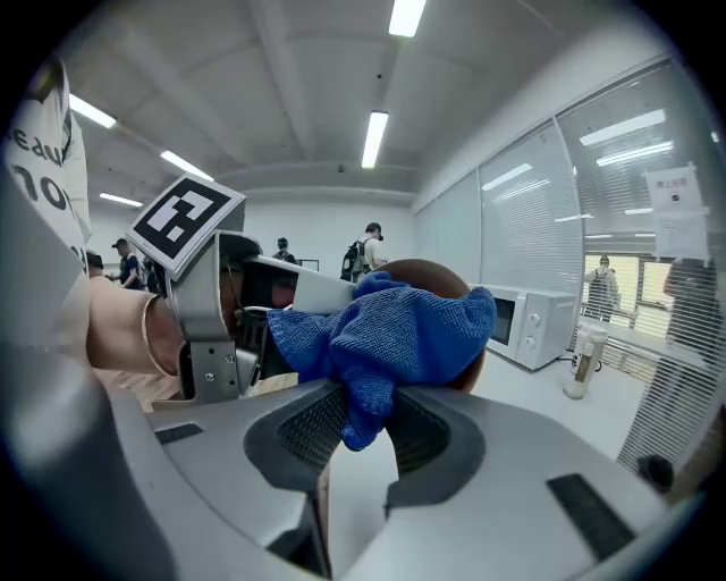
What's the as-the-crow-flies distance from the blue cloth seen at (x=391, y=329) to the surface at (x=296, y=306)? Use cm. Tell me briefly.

Around 6 centimetres, point to point.

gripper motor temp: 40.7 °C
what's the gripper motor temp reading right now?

40.7 °C

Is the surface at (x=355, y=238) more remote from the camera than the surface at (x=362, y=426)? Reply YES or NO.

YES

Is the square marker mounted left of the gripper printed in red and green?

No, the square marker is printed in black and white.

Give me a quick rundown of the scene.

A gripper is pinching a piece of fabric in front of a round brown object, above a pale work surface with an appliance on it. Several people are around the bright room, which has strip lights on the ceiling. Glass panels with blinds run along the right side.

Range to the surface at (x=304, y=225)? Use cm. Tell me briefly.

About 332 centimetres from the camera.

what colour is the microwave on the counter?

White

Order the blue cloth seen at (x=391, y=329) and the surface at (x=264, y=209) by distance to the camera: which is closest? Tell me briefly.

The blue cloth seen at (x=391, y=329) is nearer.

